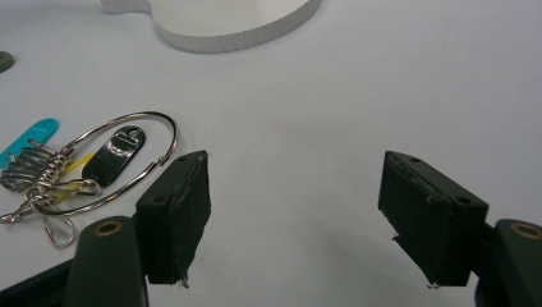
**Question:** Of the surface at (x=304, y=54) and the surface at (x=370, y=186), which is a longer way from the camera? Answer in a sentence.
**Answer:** Comparing the surface at (x=370, y=186) and the surface at (x=304, y=54), the more distant object is the surface at (x=304, y=54).

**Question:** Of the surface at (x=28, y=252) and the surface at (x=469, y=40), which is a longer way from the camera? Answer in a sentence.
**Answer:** Comparing the surface at (x=469, y=40) and the surface at (x=28, y=252), the more distant object is the surface at (x=469, y=40).

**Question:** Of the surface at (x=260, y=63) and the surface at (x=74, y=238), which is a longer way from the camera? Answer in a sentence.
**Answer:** Comparing the surface at (x=74, y=238) and the surface at (x=260, y=63), the more distant object is the surface at (x=260, y=63).

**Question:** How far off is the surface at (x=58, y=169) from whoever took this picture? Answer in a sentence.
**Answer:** Seen from the camera, the surface at (x=58, y=169) lies at a depth of 17.6 cm.

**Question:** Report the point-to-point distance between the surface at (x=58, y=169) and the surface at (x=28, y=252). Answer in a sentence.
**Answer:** distance from the surface at (x=58, y=169) to the surface at (x=28, y=252) is roughly 5.0 cm

